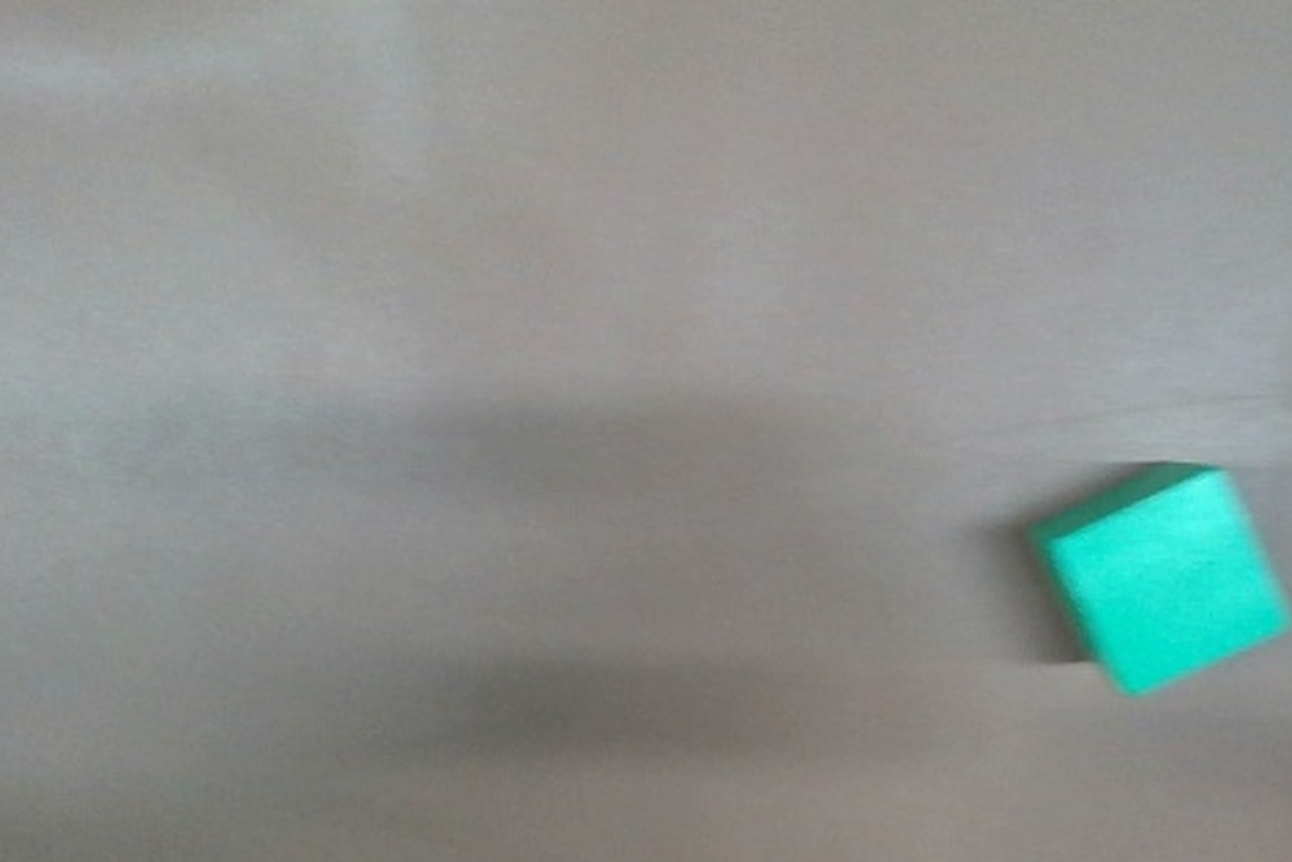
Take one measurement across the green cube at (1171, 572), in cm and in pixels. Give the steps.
True size ~ 5.2 cm
Endpoints: (1073, 622), (1254, 531)
Apparent size = sqrt((1254 - 1073)**2 + (622 - 531)**2) = 203 px
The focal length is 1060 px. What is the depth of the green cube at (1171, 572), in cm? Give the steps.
Distance from the camera = focal length * true size / apparent size = 1060 * 5.2 / 203 = 27.2 cm
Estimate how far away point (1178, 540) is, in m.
0.28
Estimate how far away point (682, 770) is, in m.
0.35
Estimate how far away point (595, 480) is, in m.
0.34
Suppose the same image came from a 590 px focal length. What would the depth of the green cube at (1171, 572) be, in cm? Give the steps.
Distance from the camera = focal length * true size / apparent size = 590 * 5.2 / 203 = 15.1 cm
